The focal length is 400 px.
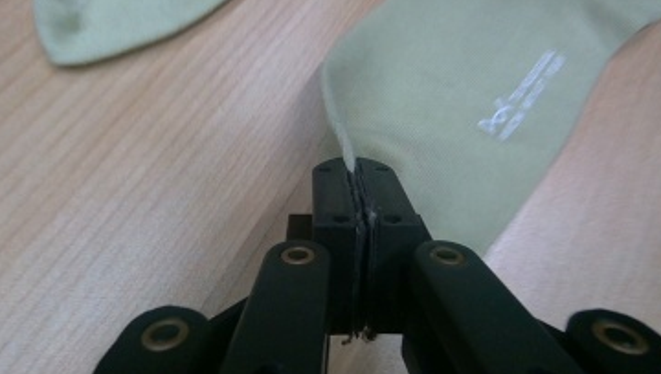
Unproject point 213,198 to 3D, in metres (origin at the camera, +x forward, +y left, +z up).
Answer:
(0.122, 0.036, -0.004)

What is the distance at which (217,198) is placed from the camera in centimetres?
12.2

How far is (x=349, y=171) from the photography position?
0.10 metres

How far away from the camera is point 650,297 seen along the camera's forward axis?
0.392ft

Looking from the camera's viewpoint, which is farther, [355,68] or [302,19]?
[302,19]

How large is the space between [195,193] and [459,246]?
81 mm

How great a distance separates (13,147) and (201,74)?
6.5 cm

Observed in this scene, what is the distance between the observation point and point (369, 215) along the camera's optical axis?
3.24 inches

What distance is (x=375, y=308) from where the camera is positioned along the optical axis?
8.1 centimetres

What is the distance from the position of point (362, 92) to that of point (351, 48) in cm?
1.7

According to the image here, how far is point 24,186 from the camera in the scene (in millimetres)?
120

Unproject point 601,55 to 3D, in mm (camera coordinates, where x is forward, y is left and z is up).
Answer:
(144, -96, 47)

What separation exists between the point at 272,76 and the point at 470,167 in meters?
0.07

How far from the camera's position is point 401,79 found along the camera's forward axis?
0.12 m

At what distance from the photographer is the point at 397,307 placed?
0.08 meters

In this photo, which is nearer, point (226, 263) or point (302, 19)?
point (226, 263)

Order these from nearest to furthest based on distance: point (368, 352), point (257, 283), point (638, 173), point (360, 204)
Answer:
point (257, 283), point (360, 204), point (368, 352), point (638, 173)

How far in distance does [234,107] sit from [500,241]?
94mm

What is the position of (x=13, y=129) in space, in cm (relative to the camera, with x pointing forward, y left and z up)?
(12.5, 10.4, 1.9)

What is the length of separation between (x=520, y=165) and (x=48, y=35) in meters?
0.17

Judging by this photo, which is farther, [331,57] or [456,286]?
[331,57]

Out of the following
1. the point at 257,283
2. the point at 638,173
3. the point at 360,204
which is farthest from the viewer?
the point at 638,173

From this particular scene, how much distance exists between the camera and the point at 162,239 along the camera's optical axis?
0.12m
